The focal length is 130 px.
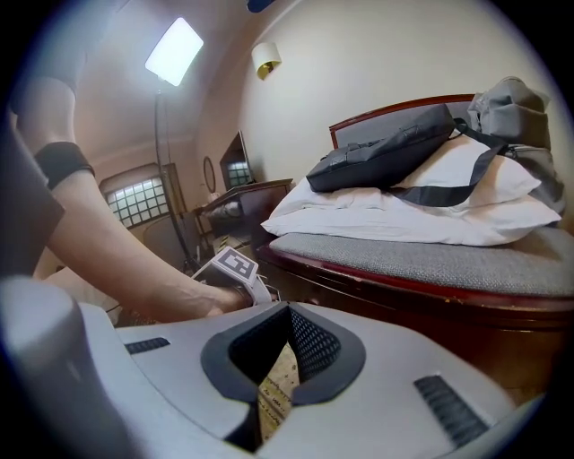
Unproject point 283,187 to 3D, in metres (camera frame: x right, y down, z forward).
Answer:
(-0.026, -0.334, 0.969)

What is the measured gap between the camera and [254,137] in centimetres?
115.2

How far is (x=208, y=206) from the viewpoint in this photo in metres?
1.361

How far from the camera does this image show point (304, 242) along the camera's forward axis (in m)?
0.321

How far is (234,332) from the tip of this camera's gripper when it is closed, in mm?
51

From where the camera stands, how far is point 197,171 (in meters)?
2.799

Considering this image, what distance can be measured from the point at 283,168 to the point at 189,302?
3.546 feet

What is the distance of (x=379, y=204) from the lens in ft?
0.936

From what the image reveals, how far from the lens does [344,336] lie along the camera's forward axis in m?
0.056

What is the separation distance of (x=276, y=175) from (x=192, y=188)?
281.7 cm

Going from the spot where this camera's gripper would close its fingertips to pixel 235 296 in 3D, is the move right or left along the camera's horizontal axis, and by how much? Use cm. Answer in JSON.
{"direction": "left", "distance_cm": 5.9}

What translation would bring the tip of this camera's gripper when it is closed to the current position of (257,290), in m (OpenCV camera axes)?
(-0.033, 0.025, 0.070)

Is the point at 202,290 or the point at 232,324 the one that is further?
the point at 202,290

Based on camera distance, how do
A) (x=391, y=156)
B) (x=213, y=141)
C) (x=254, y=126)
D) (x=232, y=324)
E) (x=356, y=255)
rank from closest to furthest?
(x=232, y=324), (x=356, y=255), (x=391, y=156), (x=254, y=126), (x=213, y=141)

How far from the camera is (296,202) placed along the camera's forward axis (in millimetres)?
483

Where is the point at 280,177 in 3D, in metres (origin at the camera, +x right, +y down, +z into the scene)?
(-0.060, -0.465, 1.093)

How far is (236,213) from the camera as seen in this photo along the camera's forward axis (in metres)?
0.845

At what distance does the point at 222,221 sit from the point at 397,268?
4.206 ft

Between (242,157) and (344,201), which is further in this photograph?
(242,157)

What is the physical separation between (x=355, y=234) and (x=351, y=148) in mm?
416

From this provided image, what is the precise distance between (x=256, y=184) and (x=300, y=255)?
2.144ft

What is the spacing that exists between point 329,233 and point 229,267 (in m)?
0.228

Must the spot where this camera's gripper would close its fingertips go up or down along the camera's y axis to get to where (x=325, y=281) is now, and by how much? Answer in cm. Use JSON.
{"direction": "down", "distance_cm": 3.0}

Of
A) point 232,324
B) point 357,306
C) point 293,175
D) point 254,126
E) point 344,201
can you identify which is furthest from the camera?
point 254,126

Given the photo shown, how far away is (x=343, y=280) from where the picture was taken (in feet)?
0.641

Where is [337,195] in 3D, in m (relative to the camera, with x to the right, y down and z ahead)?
(0.154, -0.115, 0.395)

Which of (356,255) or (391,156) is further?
(391,156)
